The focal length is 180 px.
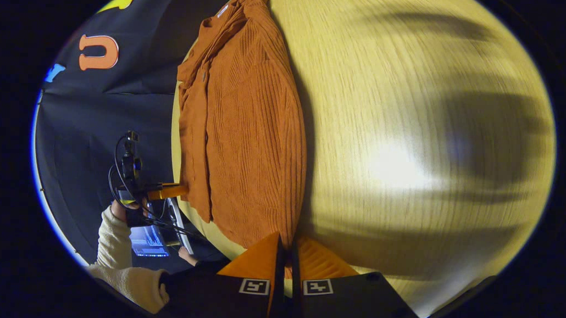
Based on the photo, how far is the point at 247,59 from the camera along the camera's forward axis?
0.540 feet

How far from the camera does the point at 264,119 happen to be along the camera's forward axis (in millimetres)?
146

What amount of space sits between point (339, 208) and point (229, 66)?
0.748 feet

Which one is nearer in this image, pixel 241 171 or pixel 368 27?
pixel 368 27

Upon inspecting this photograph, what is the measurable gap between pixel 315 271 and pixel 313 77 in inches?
5.82

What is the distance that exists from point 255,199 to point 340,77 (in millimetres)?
141

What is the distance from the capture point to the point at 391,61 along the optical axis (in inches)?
2.99

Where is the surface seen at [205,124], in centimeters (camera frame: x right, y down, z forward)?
(-12.6, -6.2, 26.0)

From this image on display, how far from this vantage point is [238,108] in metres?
0.183

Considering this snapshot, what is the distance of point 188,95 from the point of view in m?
0.369

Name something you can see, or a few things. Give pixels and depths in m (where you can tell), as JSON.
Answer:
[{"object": "garment", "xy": [248, 133], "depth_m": 0.170}, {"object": "cream sleeve", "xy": [116, 247]}, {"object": "lit screen", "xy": [148, 240]}]

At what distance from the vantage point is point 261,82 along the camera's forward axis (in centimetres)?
14.6

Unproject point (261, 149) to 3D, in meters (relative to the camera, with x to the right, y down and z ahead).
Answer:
(-0.019, -0.010, 0.154)

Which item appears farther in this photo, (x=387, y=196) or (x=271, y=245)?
(x=271, y=245)

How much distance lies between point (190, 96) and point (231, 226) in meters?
0.329

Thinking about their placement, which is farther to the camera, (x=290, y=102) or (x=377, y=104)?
(x=290, y=102)

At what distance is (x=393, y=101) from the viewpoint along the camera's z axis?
0.265ft

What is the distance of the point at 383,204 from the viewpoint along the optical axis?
8.9 cm
